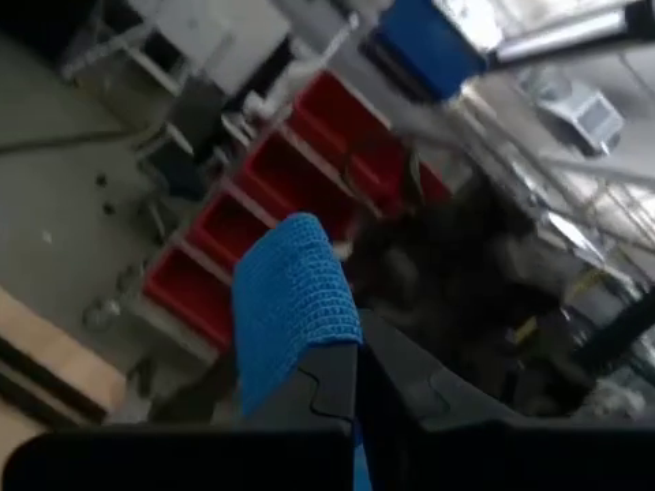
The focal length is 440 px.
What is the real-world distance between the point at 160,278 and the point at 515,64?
2380mm

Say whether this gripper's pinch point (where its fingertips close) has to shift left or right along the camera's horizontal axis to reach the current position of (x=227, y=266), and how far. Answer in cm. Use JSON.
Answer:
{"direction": "left", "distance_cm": 45.0}

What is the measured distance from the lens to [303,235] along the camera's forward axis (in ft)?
0.373

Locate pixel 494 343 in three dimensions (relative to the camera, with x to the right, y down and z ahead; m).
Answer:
(0.104, 0.061, 0.277)

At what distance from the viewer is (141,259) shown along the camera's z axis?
2659 mm

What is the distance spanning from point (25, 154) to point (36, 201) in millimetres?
476

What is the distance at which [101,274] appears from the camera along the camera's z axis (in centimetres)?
226.9

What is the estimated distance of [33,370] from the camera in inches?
26.05

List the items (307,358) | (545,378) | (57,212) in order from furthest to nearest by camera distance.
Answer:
(57,212)
(545,378)
(307,358)

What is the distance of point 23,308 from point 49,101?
11.307 ft

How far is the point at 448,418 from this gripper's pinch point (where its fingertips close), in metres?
0.054

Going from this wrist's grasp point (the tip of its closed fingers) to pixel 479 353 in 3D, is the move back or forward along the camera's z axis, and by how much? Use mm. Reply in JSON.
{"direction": "forward", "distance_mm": 151}

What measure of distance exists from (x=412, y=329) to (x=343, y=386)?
0.714 feet

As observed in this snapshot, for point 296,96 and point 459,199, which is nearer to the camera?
point 459,199

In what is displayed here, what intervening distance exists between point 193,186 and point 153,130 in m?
0.462

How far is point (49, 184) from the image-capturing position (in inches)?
100.63

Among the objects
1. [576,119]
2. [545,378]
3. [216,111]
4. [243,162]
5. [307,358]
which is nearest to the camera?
[307,358]

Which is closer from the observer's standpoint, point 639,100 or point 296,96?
point 296,96

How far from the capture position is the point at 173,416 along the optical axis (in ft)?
2.038

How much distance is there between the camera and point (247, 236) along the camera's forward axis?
2068 mm

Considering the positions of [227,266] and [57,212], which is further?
[57,212]

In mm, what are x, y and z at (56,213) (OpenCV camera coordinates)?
(-1514, -179, 2399)

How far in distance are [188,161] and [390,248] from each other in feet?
9.524

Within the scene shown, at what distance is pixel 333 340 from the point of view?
83 mm

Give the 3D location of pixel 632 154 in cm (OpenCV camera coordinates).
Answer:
(249.6, -74.3, 368.3)

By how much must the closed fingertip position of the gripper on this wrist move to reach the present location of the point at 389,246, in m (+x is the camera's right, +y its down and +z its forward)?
(0.047, -0.019, 0.270)

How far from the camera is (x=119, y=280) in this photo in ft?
7.590
